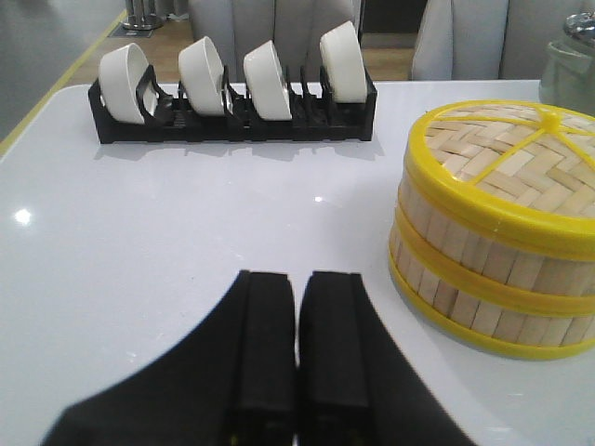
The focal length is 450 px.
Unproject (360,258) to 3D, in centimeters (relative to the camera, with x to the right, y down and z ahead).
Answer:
(6.6, 6.0, 48.5)

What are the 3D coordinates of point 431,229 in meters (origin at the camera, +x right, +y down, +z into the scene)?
(0.110, 0.022, 0.378)

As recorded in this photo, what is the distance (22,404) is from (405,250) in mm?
337

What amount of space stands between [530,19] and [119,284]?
1.016 meters

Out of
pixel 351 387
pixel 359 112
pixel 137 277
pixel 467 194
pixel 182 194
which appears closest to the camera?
pixel 351 387

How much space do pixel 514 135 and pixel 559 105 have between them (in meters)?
0.416

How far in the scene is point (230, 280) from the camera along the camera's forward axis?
45.6cm

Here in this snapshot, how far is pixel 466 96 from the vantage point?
0.840 m

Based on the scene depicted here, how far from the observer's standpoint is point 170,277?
1.502 feet

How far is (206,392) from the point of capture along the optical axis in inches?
2.75

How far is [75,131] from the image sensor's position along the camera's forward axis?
695 millimetres

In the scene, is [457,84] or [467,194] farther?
[457,84]

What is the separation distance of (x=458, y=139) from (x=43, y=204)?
47.2 centimetres

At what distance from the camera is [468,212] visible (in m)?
0.339

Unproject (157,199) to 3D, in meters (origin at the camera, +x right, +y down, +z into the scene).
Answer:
(-0.174, -0.004, 0.563)

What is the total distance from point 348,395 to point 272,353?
0.054 ft

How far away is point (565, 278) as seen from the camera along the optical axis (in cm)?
33.3

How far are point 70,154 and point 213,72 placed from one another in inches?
9.09

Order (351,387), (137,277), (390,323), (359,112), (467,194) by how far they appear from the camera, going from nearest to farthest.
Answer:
1. (351,387)
2. (467,194)
3. (390,323)
4. (137,277)
5. (359,112)

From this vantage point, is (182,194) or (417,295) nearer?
(417,295)

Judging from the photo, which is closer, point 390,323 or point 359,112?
point 390,323

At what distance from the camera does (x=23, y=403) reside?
0.348 meters

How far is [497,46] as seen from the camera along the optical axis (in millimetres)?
1039
